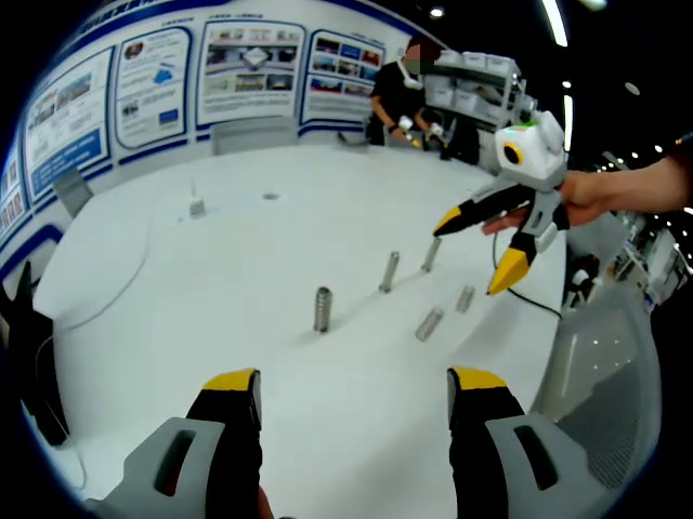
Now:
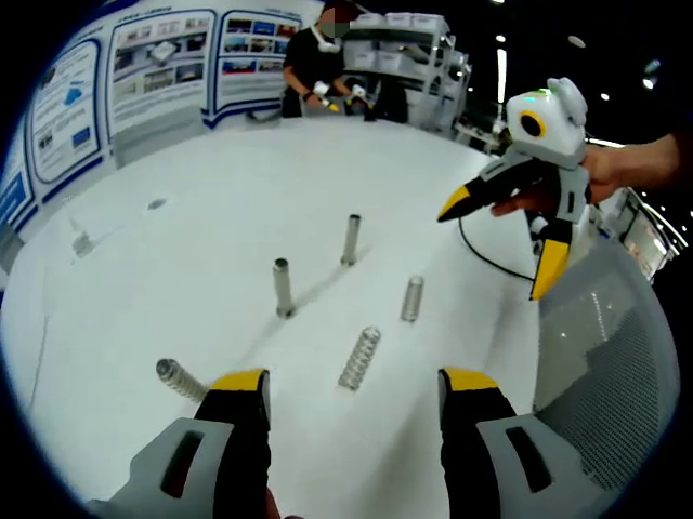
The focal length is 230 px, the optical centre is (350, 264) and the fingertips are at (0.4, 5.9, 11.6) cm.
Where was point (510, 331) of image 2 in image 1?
[525, 350]
